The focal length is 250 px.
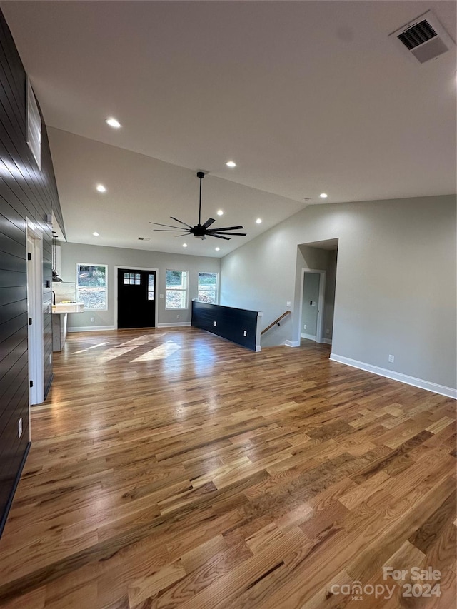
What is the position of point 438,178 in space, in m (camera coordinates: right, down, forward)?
(2.73, -1.64, 3.30)

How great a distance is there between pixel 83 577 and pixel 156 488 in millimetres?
630

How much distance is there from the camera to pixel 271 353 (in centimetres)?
587

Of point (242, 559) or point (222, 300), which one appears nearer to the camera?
point (242, 559)

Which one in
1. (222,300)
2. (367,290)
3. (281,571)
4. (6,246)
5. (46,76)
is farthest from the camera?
(222,300)

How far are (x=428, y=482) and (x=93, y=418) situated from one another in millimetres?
3239

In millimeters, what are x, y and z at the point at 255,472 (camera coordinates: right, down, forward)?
(226, 1381, 2084)

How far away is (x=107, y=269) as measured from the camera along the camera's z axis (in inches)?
321

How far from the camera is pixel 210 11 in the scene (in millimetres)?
1465

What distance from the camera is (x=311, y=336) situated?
25.2 feet

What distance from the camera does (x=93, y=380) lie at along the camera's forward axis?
3896 mm

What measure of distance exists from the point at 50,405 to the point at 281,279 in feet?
18.6

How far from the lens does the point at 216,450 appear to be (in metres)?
2.35

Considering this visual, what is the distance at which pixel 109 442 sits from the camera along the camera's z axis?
7.94 ft

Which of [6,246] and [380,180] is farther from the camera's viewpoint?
[380,180]

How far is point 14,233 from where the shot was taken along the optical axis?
188 centimetres

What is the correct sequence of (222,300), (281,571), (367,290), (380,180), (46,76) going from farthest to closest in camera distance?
(222,300) > (367,290) > (380,180) > (46,76) > (281,571)

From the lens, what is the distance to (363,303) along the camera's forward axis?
492 centimetres

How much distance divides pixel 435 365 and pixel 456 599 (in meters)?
3.42

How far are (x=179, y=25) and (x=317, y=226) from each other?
496 centimetres

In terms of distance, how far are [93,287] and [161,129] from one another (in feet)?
21.1

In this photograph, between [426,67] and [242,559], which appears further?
[426,67]

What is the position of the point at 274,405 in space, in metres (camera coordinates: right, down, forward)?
(0.59, 1.31, 3.27)
